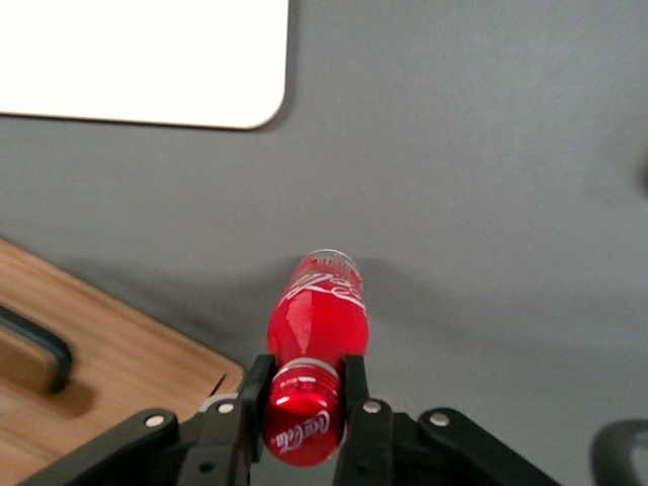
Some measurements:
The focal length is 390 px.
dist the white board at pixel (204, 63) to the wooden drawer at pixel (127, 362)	25.2 cm
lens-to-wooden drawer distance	30.2 cm
